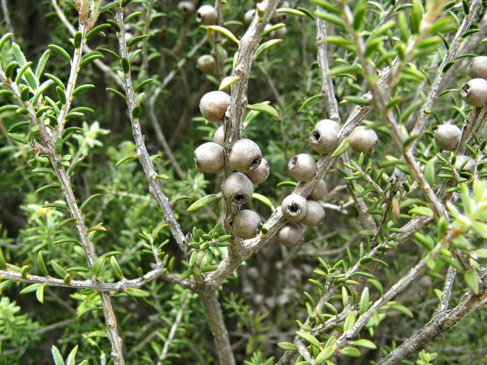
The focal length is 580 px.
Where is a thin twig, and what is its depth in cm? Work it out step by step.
Pixel: (142, 148)
Edges: (117, 6), (185, 254)
Span in pixels = sqrt((185 - 117)^2 + (254 - 6)^2) = 257 px
Actual span ≈ 6.2 cm
Distance = focal length * actual span / span in pixels = 580 * 6.2 / 257 = 14.0 cm
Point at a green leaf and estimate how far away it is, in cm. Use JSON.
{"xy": [264, 109], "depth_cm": 11.8}
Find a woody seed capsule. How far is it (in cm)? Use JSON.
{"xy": [325, 136], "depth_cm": 13.5}
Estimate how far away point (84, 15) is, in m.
0.128
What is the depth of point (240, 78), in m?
0.115
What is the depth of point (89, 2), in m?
0.128
